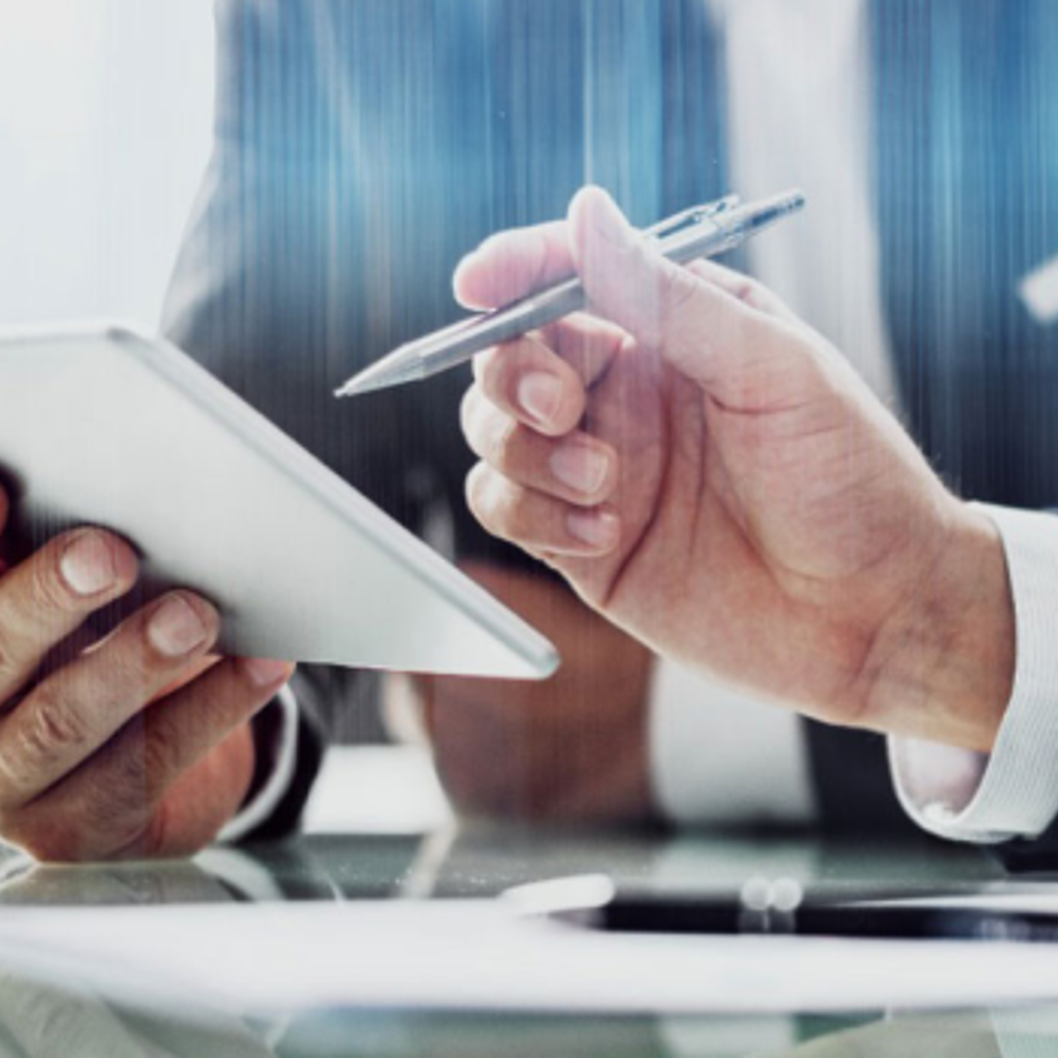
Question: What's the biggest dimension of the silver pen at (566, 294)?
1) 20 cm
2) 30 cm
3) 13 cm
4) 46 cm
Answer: 3)

